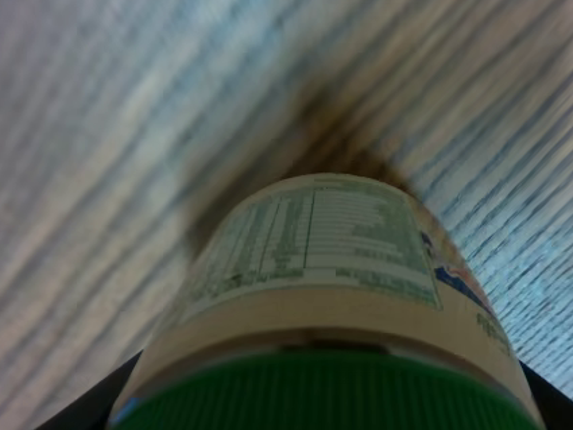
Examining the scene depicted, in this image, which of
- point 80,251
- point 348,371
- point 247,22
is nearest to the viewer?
point 348,371

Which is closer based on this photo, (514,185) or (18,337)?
(514,185)

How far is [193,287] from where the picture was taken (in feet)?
0.267

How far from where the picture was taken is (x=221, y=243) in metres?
0.093

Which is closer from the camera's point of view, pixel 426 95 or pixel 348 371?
pixel 348 371

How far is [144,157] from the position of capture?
116 millimetres

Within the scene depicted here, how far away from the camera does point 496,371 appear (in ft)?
0.198

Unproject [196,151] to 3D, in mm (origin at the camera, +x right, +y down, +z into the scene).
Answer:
(-23, -16, 115)

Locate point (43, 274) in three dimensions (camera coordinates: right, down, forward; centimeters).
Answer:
(-6.8, 1.7, 13.0)

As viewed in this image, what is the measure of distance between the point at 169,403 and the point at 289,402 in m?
0.017

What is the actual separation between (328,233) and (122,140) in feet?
0.216

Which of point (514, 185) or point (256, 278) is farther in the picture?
point (514, 185)

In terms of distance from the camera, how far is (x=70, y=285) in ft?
0.428

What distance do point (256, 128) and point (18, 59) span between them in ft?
0.197

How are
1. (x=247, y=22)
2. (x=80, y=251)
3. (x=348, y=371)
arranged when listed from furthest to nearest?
(x=80, y=251), (x=247, y=22), (x=348, y=371)

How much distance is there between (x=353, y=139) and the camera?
0.358 feet

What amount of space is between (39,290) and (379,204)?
0.101m

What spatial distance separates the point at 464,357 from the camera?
59mm

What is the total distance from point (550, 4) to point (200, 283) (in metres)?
0.099

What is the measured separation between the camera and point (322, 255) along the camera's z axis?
0.073m

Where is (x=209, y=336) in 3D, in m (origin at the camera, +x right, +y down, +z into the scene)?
(-0.011, 0.017, 0.064)

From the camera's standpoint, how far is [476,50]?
10.0cm

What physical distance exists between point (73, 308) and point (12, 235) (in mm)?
26
